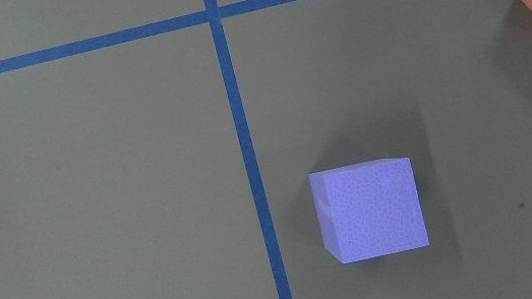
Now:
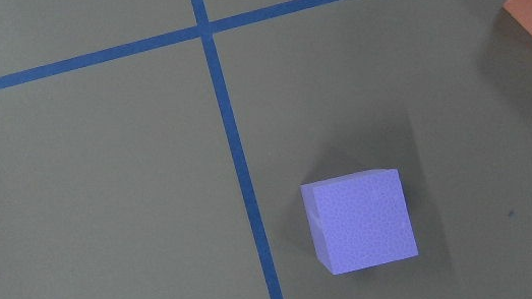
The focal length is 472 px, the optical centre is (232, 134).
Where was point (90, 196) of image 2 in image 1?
[94, 183]
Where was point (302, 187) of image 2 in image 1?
[310, 176]
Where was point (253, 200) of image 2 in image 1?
[261, 189]
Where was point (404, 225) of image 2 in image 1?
[416, 214]
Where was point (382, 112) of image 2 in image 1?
[393, 101]
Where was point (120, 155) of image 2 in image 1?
[126, 141]
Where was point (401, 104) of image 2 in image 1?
[412, 93]
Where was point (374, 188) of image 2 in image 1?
[386, 176]
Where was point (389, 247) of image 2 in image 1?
[400, 237]
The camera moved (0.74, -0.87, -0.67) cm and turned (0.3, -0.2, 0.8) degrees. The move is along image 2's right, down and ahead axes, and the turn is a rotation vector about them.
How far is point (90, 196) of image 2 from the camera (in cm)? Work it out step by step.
Same point in image 1: (94, 183)
Lens distortion: small
With the camera's turn undone = (94, 183) rotated by (-0.3, 0.2, -0.8) degrees = (96, 187)
Shift in y = 187 - 196 = -9 px, too small to triangulate
Estimated depth ≈ 38.9 cm
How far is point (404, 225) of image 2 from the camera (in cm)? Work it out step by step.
Same point in image 1: (416, 214)
Lens distortion: small
With the camera's turn undone = (416, 214) rotated by (-0.3, 0.2, -0.8) degrees = (419, 214)
Shift in x = 419 - 404 = 15 px
Pixels from centre = 419 - 232 = 187 px
Depth = (focal length * move right - pixels from centre * move ahead) / shift = (472 * 0.74 - 187 * (-0.67)) / 15 = (349.28 - (-125.29)) / 15 = 474.57 / 15 = 31.6 cm
